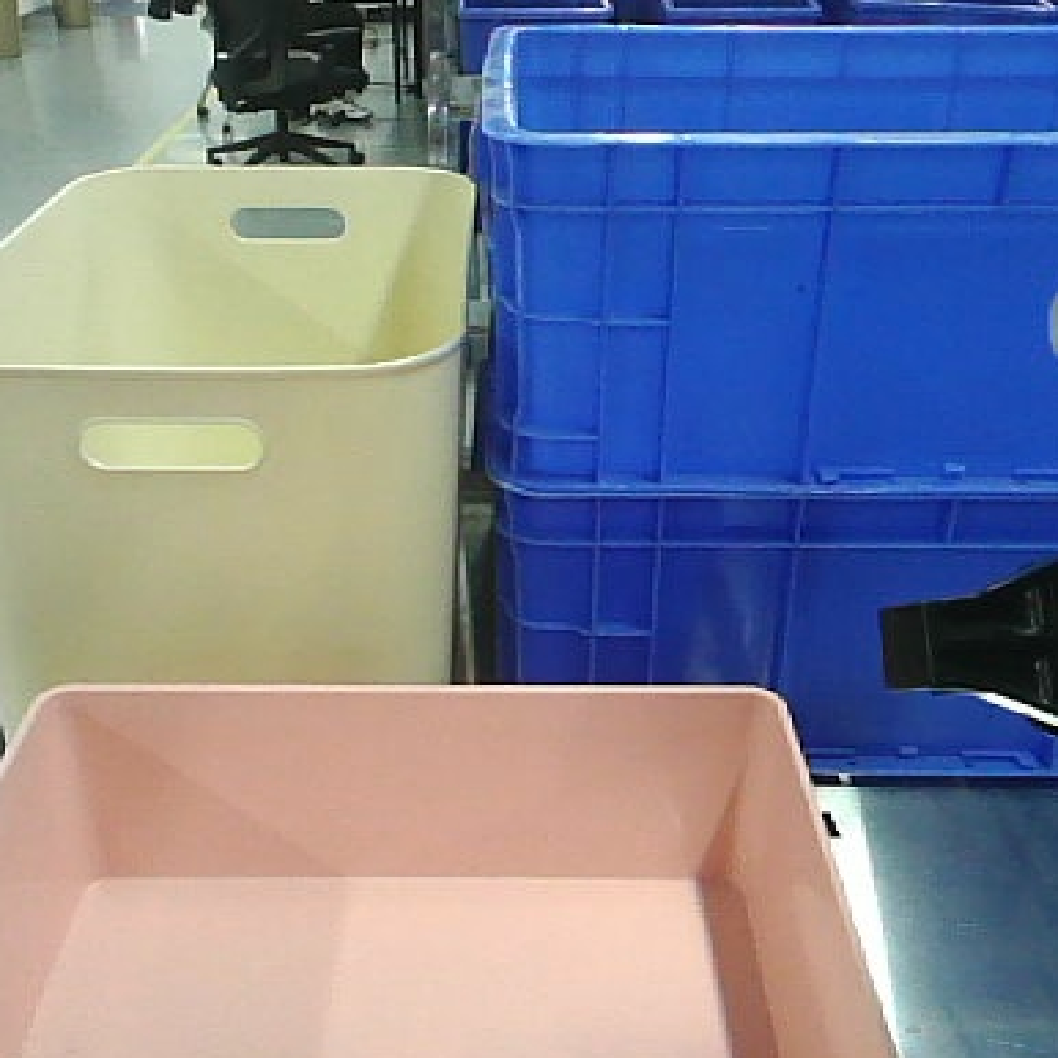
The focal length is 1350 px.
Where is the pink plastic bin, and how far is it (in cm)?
(417, 933), 58.9 cm
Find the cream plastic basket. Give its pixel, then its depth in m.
(176, 434), 0.947 m
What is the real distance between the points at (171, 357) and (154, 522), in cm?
35.3
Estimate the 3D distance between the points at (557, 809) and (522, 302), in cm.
22.6
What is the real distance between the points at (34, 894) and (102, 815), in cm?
6.6
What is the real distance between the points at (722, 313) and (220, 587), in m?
0.256
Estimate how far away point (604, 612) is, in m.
0.652
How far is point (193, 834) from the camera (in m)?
0.611
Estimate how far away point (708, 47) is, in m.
0.824
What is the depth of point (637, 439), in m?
0.612
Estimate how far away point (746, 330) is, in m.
0.586
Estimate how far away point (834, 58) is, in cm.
82.8
